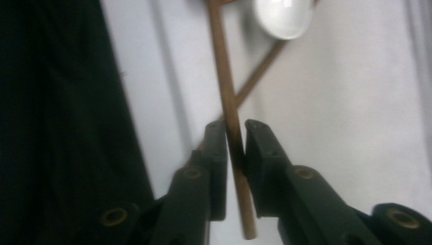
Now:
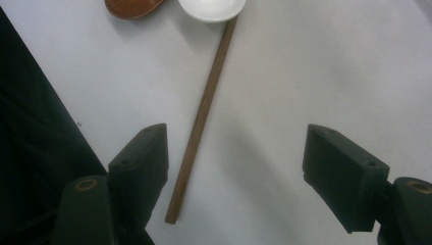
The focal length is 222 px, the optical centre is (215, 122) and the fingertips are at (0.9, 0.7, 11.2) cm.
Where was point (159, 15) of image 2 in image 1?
[228, 7]
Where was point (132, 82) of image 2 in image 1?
[185, 55]
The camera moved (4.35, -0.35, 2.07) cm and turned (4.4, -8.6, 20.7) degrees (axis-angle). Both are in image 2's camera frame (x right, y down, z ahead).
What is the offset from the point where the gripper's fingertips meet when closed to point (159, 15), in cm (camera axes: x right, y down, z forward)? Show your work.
In image 1: (228, 7)
Lens distortion: small
Corrected for the turn = (228, 7) rotated by (-4.4, 8.6, -20.7) degrees = (222, 24)
Disparity in x = 222 − 159 = 63 px
Pixels from centre = 222 − 215 = 7 px
Depth = (focal length × move right − pixels from centre × move ahead) / disparity = (222 × 4.35 − 7 × 2.07) / 63 = (965.7 − 14.49) / 63 = 951.21 / 63 = 15.1 cm
Right of the camera = (x − centre x) × depth / focal length = (159 − 215) × 15.1 / 222 = -3.8 cm
Down from the camera = (y − centre y) × depth / focal length = (15 − 122) × 15.1 / 222 = -7.3 cm
Offset = (right, down, depth) − fingertips = (-3.8, -7.3, 15.1) − (0.9, 0.7, 11.2) = (-4.7, -8.0, 3.9) cm
Between the fingers? no
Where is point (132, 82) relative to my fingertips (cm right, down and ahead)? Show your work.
In image 1: (185, 55)
Lens distortion: small
Corrected for the turn = (185, 55) rotated by (-4.4, 8.6, -20.7) degrees = (200, 82)
Disparity in x = 200 − 132 = 68 px
Pixels from centre = 200 − 215 = -15 px
Depth = (focal length × move right − pixels from centre × move ahead) / disparity = (222 × 4.35 − (-15) × 2.07) / 68 = (965.7 − (-31.05)) / 68 = 996.75 / 68 = 14.7 cm
Right of the camera = (x − centre x) × depth / focal length = (132 − 215) × 14.7 / 222 = -5.5 cm
Down from the camera = (y − centre y) × depth / focal length = (82 − 122) × 14.7 / 222 = -2.6 cm
Offset = (right, down, depth) − fingertips = (-5.5, -2.6, 14.7) − (0.9, 0.7, 11.2) = (-6.4, -3.3, 3.5) cm
Between the fingers? no
